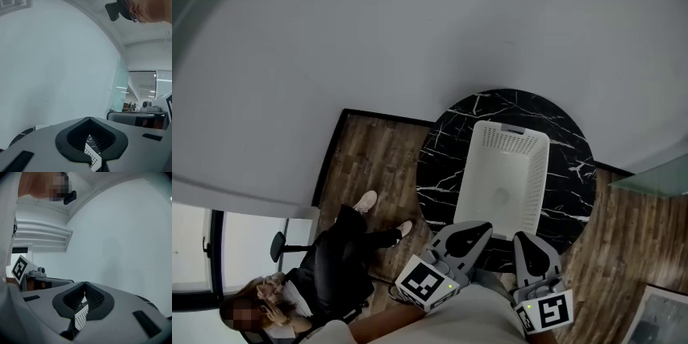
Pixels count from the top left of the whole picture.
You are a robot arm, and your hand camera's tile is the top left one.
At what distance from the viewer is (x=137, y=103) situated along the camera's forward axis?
407.6 centimetres

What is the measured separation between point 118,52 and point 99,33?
73.8 centimetres

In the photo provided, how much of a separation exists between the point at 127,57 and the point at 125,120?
8.215ft

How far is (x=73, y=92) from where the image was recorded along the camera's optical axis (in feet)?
2.365

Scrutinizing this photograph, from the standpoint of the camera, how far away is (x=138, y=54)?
149.8 centimetres

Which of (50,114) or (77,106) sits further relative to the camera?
(77,106)

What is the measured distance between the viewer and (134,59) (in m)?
1.590

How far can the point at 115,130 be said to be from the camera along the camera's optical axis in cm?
5.5

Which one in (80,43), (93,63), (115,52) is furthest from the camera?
(115,52)

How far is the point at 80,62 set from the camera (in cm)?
75.6

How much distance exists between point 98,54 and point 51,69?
0.777 m

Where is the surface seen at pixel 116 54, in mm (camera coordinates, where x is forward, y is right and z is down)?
(1304, 766, -804)

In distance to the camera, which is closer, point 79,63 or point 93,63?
point 79,63

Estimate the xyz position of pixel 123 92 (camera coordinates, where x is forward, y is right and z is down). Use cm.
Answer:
(148.7, 107.3, 19.2)

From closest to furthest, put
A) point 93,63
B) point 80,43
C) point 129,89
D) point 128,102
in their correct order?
point 80,43 → point 93,63 → point 129,89 → point 128,102

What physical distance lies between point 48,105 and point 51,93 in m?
0.138

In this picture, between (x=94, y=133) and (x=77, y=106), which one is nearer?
(x=94, y=133)

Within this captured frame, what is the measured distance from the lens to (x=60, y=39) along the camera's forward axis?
56.9 cm

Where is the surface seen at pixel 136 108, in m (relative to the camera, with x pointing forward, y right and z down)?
(4.000, 4.421, 1.940)

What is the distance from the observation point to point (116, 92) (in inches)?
49.48

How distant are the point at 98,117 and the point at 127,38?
8.908ft

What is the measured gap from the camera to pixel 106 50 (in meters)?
1.063

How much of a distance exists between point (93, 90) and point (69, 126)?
2.791 feet
